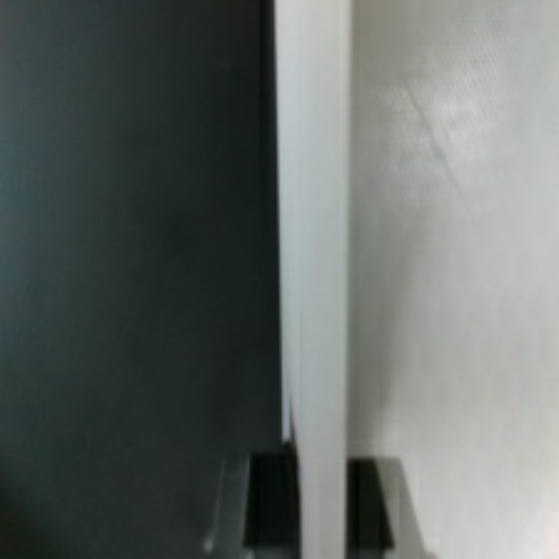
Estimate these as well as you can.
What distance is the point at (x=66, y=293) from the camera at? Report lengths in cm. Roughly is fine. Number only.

12

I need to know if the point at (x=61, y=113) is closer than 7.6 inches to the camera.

yep

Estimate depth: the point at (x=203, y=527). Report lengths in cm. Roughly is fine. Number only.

13

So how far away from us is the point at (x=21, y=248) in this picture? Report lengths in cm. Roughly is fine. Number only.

12

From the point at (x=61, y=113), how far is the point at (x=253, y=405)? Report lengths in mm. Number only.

73

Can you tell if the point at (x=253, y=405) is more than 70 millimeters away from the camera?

yep

